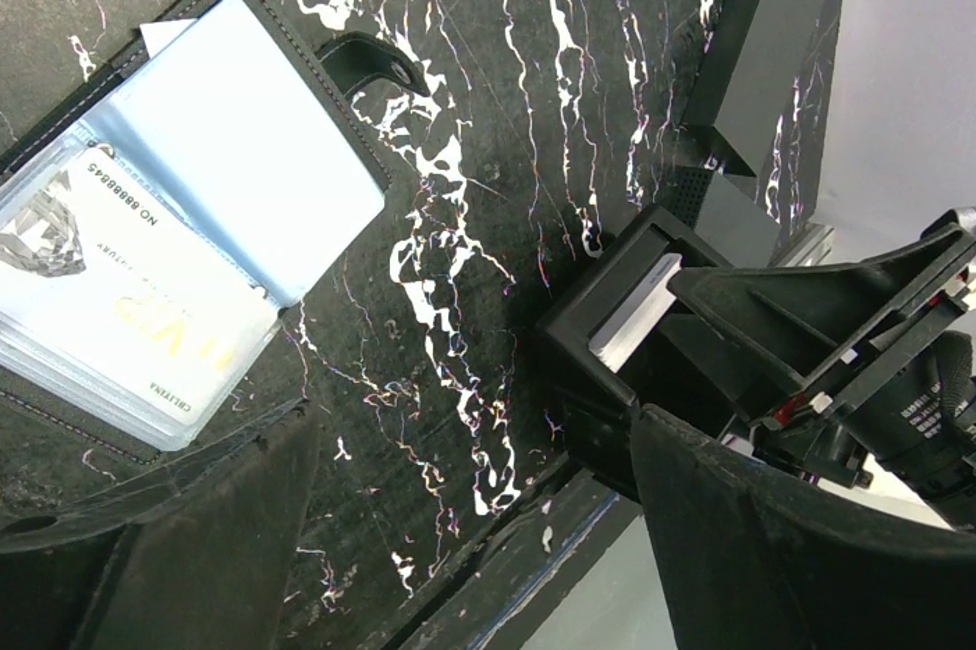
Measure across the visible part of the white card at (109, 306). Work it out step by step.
Physical span ≈ 5.5 cm
Edge pixels: (66, 357), (183, 222)
Apparent span = √((183 − 66)² + (357 − 222)²) = 179 px
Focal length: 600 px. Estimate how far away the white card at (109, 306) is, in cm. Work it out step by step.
Distance = focal length × physical span ÷ apparent span = 600 × 5.5 ÷ 179 = 18.4 cm
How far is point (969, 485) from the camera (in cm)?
27.2
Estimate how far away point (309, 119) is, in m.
0.224
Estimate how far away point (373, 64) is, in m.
0.247
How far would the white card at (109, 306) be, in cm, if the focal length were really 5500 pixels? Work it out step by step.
Distance = focal length × physical span ÷ apparent span = 5500 × 5.5 ÷ 179 = 169.0 cm
